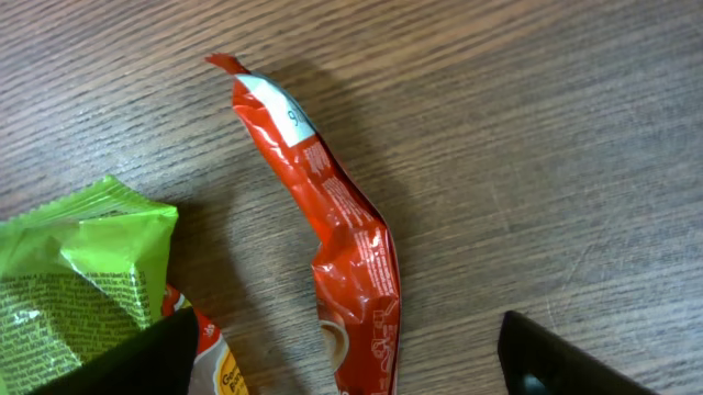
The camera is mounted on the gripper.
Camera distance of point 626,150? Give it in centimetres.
11.2 cm
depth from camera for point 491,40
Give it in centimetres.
11.1 cm
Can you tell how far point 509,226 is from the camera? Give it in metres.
0.118 m
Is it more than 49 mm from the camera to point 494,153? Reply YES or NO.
YES
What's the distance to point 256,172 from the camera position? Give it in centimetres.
12.3 cm
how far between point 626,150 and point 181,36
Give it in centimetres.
15.0 cm
